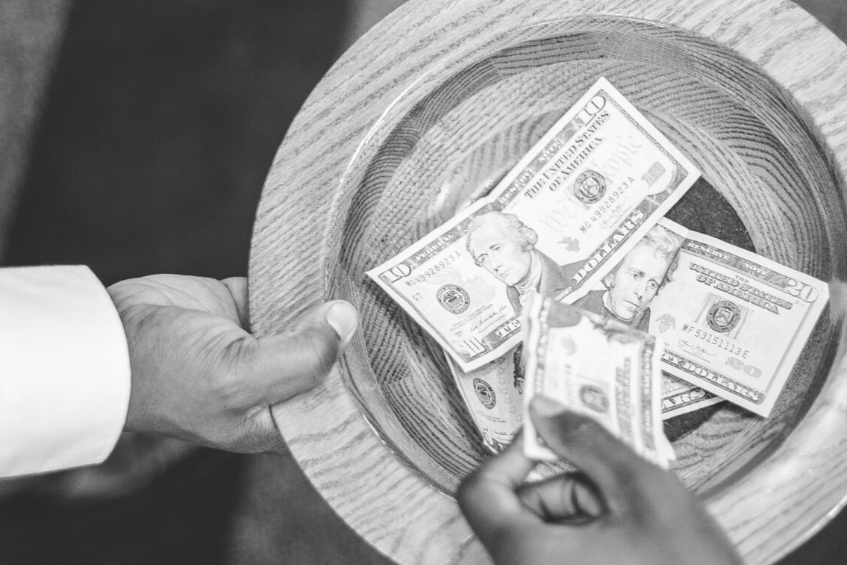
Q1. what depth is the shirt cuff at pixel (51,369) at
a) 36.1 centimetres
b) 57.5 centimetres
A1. b)

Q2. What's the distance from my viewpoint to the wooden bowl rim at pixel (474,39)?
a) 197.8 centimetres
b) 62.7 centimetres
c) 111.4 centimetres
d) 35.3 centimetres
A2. b)

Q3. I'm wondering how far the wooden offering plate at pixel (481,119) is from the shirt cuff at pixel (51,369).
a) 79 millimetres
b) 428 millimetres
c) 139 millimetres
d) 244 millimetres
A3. d)

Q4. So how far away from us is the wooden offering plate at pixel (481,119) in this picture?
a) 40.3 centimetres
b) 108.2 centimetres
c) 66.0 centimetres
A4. c)

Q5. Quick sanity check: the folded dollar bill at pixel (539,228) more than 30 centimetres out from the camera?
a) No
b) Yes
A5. b)

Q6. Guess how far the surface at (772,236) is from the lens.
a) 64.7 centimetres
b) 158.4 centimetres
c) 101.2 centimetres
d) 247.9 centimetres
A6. a)

